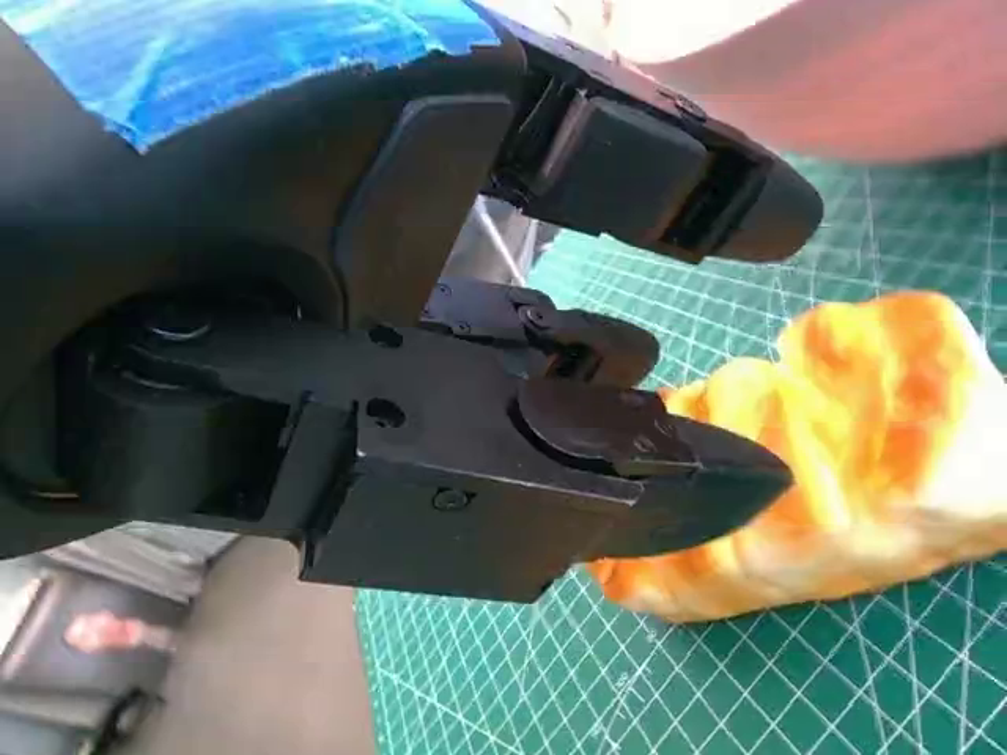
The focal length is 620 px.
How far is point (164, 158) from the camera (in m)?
0.051
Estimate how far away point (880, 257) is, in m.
0.191
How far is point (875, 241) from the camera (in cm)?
19.5
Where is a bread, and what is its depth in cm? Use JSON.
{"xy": [883, 397], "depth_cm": 12.2}
